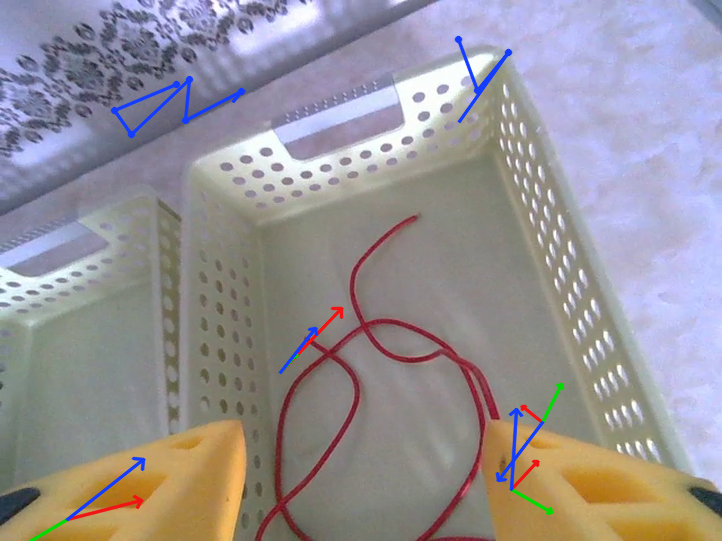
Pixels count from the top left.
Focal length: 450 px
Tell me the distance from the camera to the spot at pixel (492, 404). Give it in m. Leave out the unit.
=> 0.252
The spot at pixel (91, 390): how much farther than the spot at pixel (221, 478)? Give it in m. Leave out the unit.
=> 0.263
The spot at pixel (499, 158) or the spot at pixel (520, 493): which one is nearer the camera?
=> spot at pixel (520, 493)
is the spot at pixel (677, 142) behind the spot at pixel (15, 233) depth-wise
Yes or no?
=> no
